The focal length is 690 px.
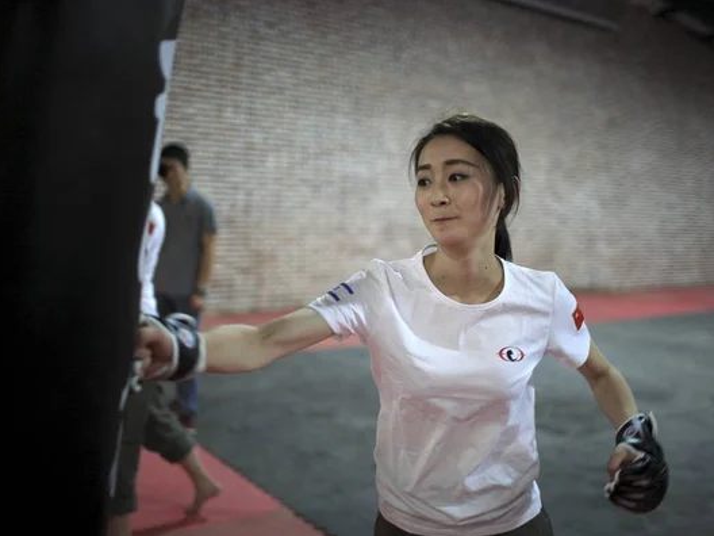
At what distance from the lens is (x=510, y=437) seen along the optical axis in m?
1.31

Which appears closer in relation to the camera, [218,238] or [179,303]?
[179,303]

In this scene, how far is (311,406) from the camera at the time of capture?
4.23 meters

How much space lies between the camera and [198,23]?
7075 mm

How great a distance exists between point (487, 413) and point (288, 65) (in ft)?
22.7

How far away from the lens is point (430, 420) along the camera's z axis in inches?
50.8

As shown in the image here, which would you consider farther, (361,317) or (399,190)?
(399,190)

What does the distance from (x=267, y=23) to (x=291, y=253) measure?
2508mm

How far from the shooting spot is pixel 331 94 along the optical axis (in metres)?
8.02

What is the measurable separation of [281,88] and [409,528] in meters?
6.89

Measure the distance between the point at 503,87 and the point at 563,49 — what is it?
4.49 feet

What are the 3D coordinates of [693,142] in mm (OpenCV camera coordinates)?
(5805, -2161, 11834)

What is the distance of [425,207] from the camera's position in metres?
1.30

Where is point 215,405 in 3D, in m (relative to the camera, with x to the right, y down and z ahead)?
(-0.84, 0.82, 4.17)

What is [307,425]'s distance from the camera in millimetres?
3851

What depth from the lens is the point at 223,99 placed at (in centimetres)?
728

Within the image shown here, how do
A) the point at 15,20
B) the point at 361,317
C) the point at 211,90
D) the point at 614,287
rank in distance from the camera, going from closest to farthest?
the point at 15,20 → the point at 361,317 → the point at 211,90 → the point at 614,287

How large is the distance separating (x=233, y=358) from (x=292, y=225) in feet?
22.5

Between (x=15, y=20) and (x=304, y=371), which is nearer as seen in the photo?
(x=15, y=20)

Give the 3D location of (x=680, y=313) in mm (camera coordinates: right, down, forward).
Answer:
(4238, 593, 8964)

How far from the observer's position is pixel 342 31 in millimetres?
8005

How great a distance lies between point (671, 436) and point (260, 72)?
551 centimetres

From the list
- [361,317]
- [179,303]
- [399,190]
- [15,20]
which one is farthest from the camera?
[399,190]
